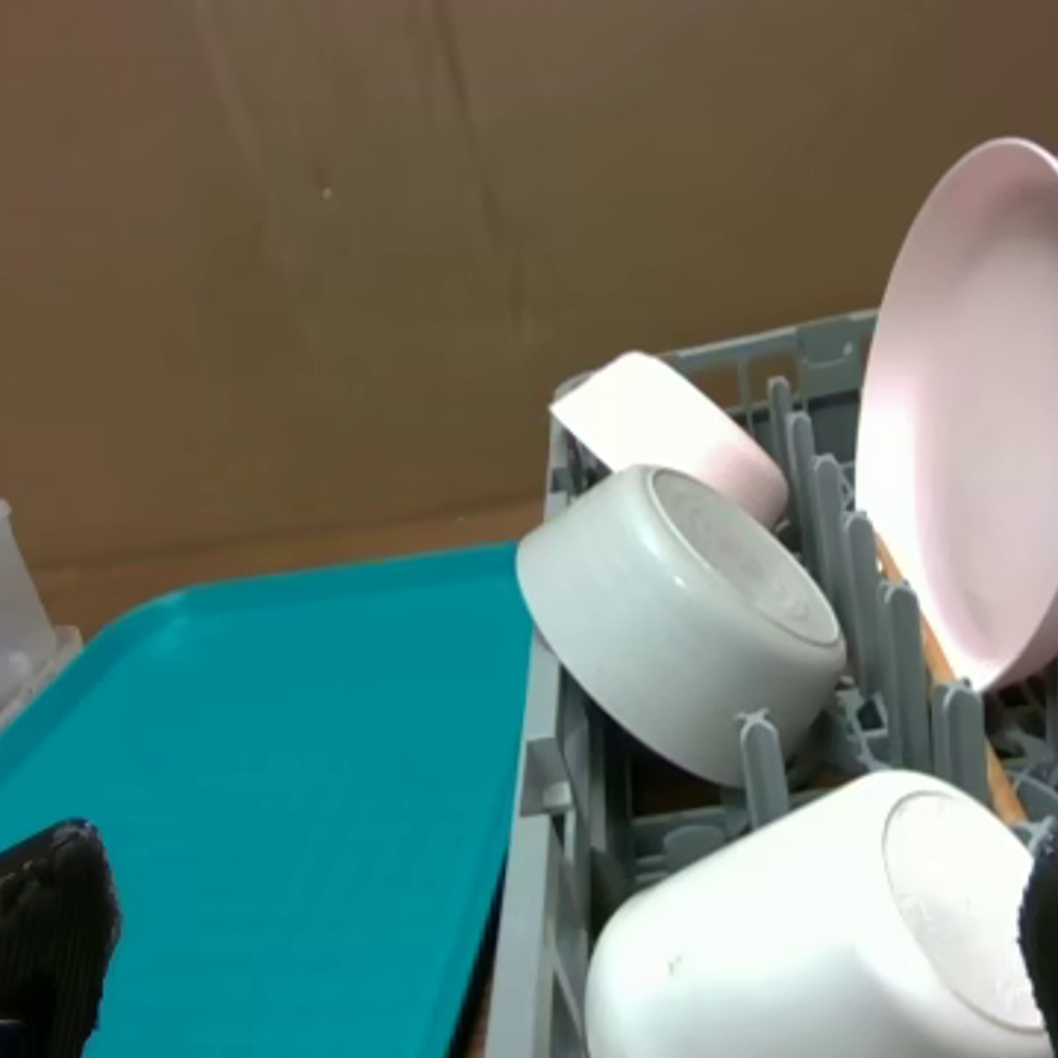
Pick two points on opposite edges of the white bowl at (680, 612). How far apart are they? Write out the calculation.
True size ~ 10.0 cm
Edge pixels: (570, 505), (801, 736)
Apparent size = sqrt((801 - 570)**2 + (736 - 505)**2) = 327 px
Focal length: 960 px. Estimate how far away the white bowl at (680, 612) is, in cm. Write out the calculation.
Distance from the camera = focal length * true size / apparent size = 960 * 10.0 / 327 = 29.4 cm
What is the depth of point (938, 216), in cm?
34.8
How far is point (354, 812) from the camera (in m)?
0.404
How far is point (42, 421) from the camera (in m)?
0.705
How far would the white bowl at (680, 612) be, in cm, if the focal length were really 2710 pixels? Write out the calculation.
Distance from the camera = focal length * true size / apparent size = 2710 * 10.0 / 327 = 82.9 cm
